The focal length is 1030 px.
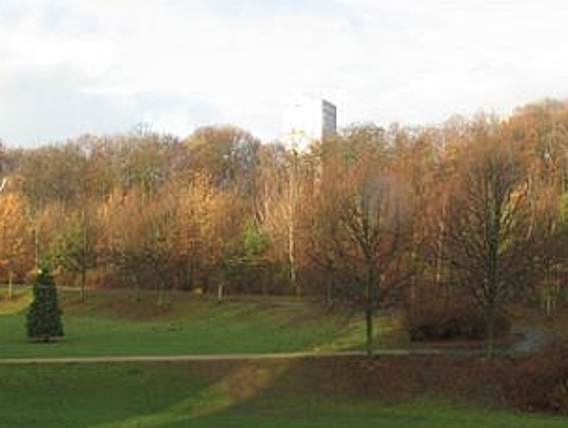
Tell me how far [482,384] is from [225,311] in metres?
28.2

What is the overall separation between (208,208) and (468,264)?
32842 millimetres

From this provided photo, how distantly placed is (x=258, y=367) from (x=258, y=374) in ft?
2.33

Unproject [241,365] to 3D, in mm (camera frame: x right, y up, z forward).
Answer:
(-1440, -5178, 35090)

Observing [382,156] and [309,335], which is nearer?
[309,335]

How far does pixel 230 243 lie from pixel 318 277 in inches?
624

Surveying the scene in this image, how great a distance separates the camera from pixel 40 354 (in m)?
40.3

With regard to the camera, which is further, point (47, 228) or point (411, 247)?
point (47, 228)

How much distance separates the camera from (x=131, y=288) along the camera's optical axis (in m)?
70.9

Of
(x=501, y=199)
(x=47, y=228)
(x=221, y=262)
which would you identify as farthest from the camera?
(x=47, y=228)

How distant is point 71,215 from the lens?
253ft

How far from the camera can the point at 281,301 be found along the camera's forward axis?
2446 inches

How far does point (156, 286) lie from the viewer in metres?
69.5

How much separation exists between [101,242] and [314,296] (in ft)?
62.2

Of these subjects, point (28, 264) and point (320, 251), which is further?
point (28, 264)

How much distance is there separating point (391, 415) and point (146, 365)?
9240 millimetres

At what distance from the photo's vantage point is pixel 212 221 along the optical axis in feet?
224

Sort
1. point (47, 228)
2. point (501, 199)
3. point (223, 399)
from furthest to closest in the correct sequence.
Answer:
point (47, 228) → point (501, 199) → point (223, 399)

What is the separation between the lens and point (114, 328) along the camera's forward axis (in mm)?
55443

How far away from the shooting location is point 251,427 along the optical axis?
27001 millimetres

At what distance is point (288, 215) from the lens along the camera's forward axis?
72028 millimetres

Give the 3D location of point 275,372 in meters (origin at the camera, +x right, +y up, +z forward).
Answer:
(-0.29, -5.29, 34.26)

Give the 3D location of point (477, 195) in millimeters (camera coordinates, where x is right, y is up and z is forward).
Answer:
(7312, 684, 40333)
